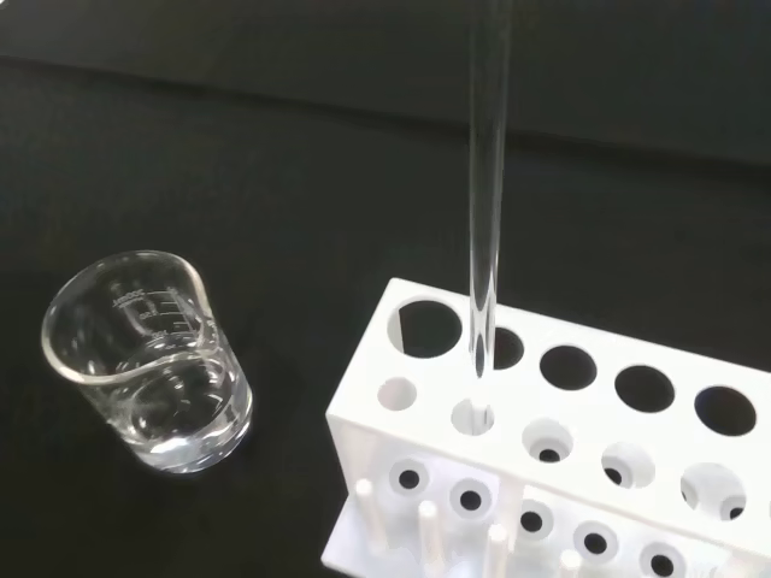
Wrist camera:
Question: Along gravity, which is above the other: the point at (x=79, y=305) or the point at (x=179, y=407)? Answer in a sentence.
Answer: The point at (x=79, y=305) is higher.

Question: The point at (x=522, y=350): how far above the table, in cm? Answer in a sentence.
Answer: Its height is 8.5 centimetres.

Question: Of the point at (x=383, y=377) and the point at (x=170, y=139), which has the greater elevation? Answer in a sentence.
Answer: It's the point at (x=383, y=377).

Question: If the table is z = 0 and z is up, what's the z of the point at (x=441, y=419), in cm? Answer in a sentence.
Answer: Its height is 8.8 centimetres.

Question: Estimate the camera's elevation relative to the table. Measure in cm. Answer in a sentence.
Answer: The camera is at 34.0 centimetres.

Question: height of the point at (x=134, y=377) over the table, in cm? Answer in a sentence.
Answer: Its height is 10.0 centimetres.

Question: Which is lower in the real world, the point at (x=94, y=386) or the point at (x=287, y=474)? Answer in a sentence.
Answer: The point at (x=287, y=474) is lower.

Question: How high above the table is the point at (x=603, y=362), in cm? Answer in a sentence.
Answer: Its height is 8.6 centimetres.

